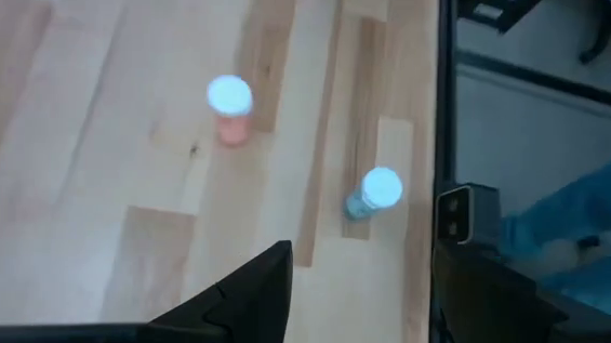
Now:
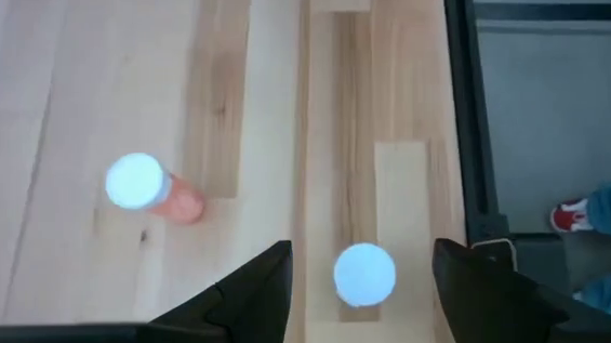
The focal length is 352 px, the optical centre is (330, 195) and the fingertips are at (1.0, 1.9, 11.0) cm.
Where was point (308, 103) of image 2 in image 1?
[334, 78]
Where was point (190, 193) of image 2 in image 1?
[242, 121]
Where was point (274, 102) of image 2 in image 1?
[308, 71]
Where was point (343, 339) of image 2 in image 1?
[342, 252]
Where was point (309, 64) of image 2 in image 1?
[338, 50]
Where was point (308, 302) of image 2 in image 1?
[319, 217]
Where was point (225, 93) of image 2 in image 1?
[271, 58]
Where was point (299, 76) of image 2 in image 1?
[329, 57]
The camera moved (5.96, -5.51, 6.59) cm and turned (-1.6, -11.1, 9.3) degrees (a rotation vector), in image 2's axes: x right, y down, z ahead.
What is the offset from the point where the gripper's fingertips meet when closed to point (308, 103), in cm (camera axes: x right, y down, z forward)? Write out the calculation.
Match in image 1: (334, 78)
Lens distortion: small
Corrected for the turn = (334, 78) rotated by (1.6, 11.1, -9.3) degrees = (383, 60)
Disparity in x = 383 - 308 = 75 px
Pixels from centre = 383 - 330 = 53 px
Depth = (focal length * move right - pixels from centre * move ahead) / disparity = (352 * 5.96 - 53 * 6.59) / 75 = (2097.92 - 349.27) / 75 = 1748.65 / 75 = 23.3 cm
Right of the camera = (x - centre x) * depth / focal length = (308 - 330) * 23.3 / 352 = -1.5 cm
Down from the camera = (y - centre y) * depth / focal length = (103 - 195) * 23.3 / 352 = -6.1 cm
Offset = (right, down, depth) - fingertips = (-1.5, -6.1, 23.3) - (1.0, 1.9, 11.0) = (-2.5, -8.0, 12.3) cm
Between the fingers? no
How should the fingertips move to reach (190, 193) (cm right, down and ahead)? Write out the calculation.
Match in image 1: (242, 121)
Lens distortion: small
Corrected for the turn = (242, 121) rotated by (1.6, 11.1, -9.3) degrees = (300, 123)
Disparity in x = 300 - 190 = 110 px
Pixels from centre = 300 - 330 = -30 px
Depth = (focal length * move right - pixels from centre * move ahead) / disparity = (352 * 5.96 - (-30) * 6.59) / 110 = (2097.92 - (-197.7)) / 110 = 2295.62 / 110 = 20.9 cm
Right of the camera = (x - centre x) * depth / focal length = (190 - 330) * 20.9 / 352 = -8.3 cm
Down from the camera = (y - centre y) * depth / focal length = (193 - 195) * 20.9 / 352 = -0.1 cm
Offset = (right, down, depth) - fingertips = (-8.3, -0.1, 20.9) - (1.0, 1.9, 11.0) = (-9.3, -2.0, 9.9) cm
Between the fingers? no
